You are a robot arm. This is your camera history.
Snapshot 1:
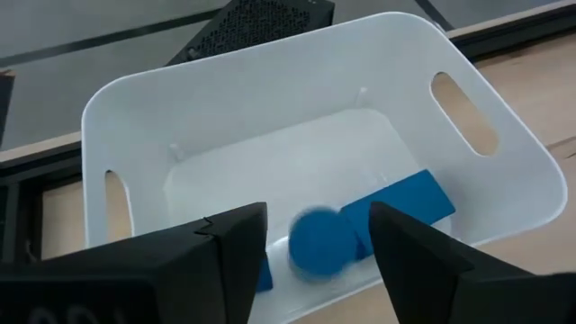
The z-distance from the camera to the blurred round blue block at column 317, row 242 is 13 cm.
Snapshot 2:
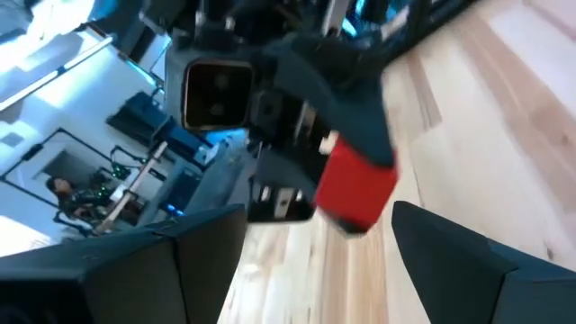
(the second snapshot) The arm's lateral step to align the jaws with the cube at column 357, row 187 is 2 cm to the right.
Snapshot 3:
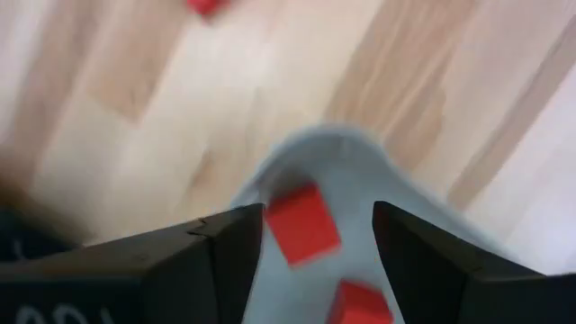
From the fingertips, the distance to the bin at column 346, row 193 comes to 7 cm.
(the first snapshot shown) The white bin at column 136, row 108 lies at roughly 16 cm from the camera.
